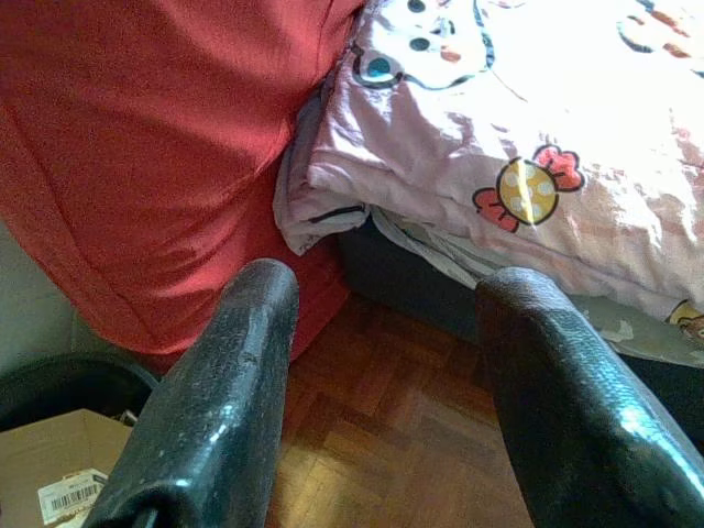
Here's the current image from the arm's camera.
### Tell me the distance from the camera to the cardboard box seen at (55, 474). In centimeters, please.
55.2 cm

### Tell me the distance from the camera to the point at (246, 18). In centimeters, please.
29.3 cm

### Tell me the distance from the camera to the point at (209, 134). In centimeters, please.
33.4 cm

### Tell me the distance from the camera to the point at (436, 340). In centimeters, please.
81.7 cm

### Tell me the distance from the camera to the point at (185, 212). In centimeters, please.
38.3 cm

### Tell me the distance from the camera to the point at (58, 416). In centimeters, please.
54.4 cm

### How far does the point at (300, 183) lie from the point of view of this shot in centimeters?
54.2 cm

